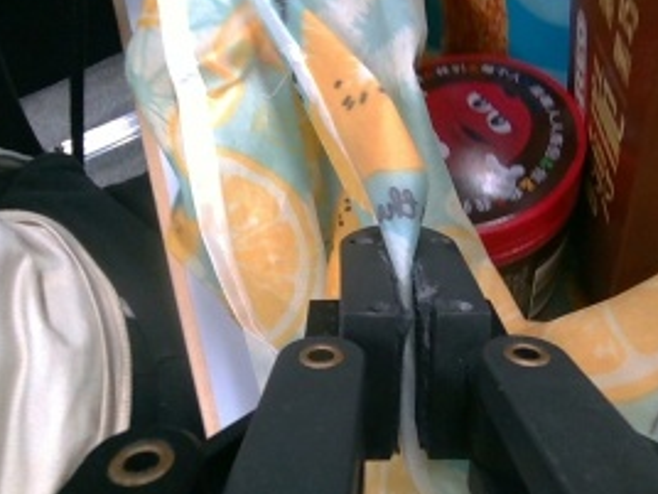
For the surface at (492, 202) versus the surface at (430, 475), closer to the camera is the surface at (430, 475).
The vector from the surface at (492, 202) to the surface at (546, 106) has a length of 34 mm.
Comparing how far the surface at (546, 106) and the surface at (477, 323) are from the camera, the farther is the surface at (546, 106).
